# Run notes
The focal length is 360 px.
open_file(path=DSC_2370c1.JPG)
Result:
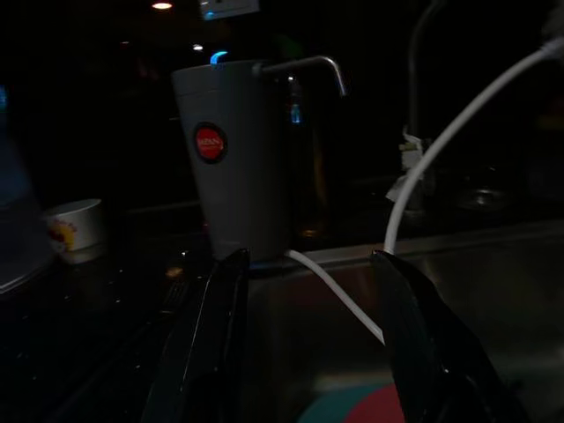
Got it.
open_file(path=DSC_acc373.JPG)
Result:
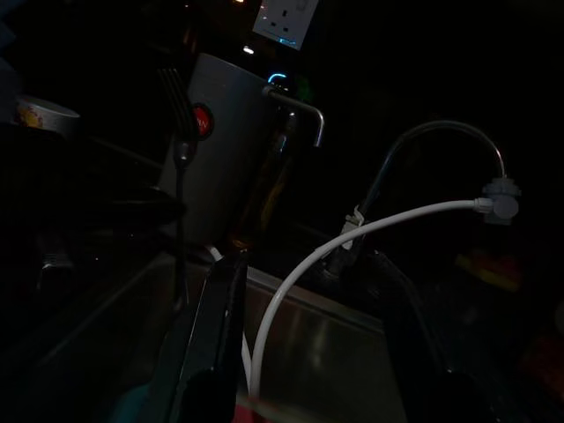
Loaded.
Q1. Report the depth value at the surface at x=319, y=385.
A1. approximately 53.9 cm

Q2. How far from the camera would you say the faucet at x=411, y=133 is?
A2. approximately 52.2 cm

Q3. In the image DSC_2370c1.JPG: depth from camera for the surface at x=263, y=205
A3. approximately 43.9 cm

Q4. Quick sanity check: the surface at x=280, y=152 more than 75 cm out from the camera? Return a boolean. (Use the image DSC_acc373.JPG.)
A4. false

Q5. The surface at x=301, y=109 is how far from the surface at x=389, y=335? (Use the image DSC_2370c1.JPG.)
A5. approximately 40.7 cm

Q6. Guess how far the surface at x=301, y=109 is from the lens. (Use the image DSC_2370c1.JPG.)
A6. approximately 46.9 cm

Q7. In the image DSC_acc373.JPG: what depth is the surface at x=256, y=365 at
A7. approximately 38.5 cm

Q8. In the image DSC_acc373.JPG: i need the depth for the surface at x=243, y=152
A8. approximately 47.4 cm

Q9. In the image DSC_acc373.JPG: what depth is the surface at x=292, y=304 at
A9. approximately 52.9 cm

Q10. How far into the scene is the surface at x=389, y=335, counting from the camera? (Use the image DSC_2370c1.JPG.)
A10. approximately 9.4 cm

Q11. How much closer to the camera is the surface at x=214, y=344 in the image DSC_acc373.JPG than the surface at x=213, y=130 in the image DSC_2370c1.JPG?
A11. 33.2 cm

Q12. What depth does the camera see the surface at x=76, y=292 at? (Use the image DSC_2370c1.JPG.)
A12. approximately 44.7 cm

